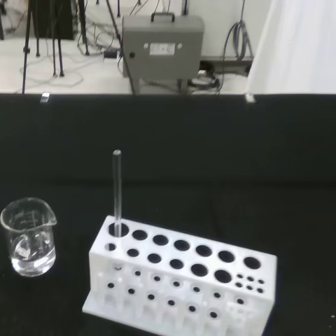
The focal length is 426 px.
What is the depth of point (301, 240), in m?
0.683
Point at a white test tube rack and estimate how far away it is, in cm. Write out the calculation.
Position in the image: (187, 276)
Edges: (89, 263), (272, 308)
Apparent size = sqrt((272 - 89)^2 + (308 - 263)^2) = 188 px
Physical size ≈ 22.7 cm
Depth = focal length * physical size / apparent size = 426 * 22.7 / 188 = 51.4 cm
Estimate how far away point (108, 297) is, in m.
0.587
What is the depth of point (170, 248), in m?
0.551
